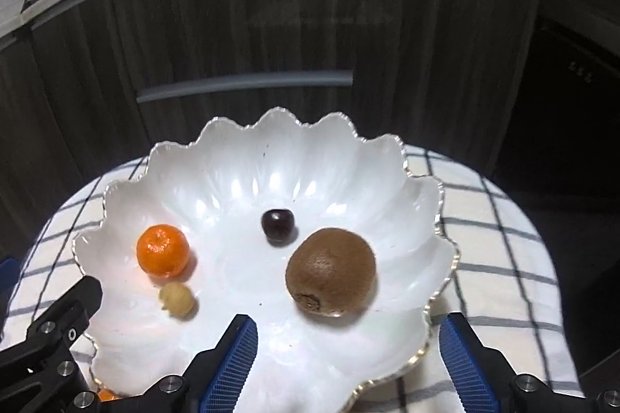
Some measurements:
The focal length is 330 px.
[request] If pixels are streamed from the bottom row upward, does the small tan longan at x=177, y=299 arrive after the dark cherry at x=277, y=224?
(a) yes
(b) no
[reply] (b)
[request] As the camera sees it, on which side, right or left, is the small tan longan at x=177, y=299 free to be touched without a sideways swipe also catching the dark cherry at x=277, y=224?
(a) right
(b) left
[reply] (b)
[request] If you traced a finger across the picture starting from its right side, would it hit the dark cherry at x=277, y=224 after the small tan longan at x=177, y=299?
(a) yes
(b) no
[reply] (b)
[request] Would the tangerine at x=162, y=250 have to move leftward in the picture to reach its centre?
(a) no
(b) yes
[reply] (a)
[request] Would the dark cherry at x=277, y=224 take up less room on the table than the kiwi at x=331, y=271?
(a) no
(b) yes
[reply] (b)
